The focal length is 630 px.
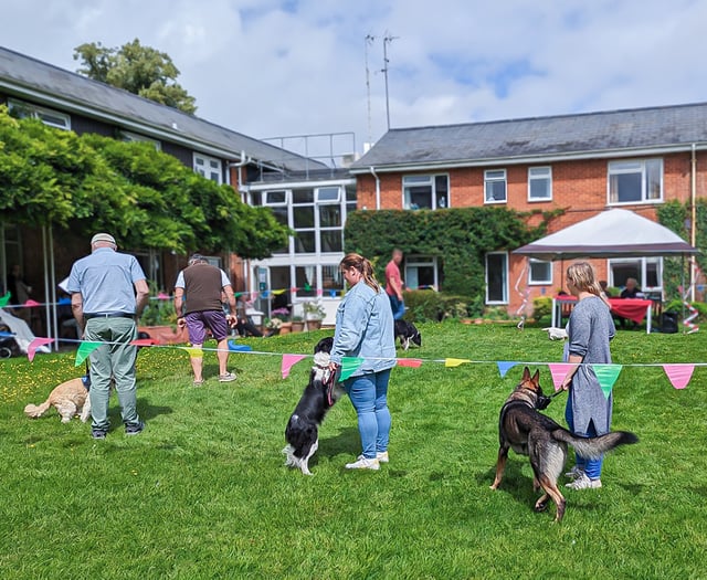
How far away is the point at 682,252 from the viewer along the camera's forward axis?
518 inches

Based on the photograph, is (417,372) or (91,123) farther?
(91,123)

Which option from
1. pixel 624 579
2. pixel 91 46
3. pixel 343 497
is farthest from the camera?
pixel 91 46

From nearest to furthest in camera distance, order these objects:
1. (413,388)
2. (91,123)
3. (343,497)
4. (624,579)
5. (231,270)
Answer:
(624,579) < (343,497) < (413,388) < (91,123) < (231,270)

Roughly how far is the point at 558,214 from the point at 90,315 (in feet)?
61.4

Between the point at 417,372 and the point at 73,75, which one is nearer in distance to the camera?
the point at 417,372

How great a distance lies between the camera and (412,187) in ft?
76.5

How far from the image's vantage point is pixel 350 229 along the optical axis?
76.5 ft

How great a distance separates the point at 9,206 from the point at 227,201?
698 cm

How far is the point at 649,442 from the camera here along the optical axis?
566 centimetres

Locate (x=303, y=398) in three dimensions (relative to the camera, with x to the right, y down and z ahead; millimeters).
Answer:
(-395, 851, 4961)

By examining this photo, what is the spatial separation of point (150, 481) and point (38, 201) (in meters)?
8.24

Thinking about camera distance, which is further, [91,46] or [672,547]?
[91,46]

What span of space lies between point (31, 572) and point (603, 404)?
12.0 feet

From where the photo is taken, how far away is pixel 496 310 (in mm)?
21438

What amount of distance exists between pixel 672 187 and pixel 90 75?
31.8 metres

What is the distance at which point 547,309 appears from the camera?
698 inches

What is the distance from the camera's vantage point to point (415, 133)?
25625 mm

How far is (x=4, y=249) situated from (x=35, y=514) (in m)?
13.1

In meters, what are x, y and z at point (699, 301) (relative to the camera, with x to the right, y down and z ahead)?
(11.01, 0.35, 20.05)

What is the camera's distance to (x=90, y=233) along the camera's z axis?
522 inches

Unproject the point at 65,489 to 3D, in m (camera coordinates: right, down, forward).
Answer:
(-2.04, 1.42, 4.48)

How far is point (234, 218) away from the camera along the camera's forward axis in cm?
1769
